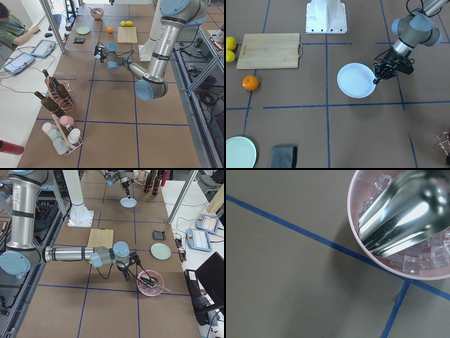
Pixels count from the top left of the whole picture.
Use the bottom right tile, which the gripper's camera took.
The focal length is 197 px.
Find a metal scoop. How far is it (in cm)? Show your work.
Location: (411, 210)
Edges: (395, 179), (444, 229)
Span in the image = √((444 - 395)² + (229 - 179)²) = 70 px
Physical span ≈ 9.7 cm
Distance = focal length × physical span / span in the image = 197 × 9.7 / 70 = 27.3 cm
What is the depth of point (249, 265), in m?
0.347
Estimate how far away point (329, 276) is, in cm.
34.4
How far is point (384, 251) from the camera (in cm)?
28.4
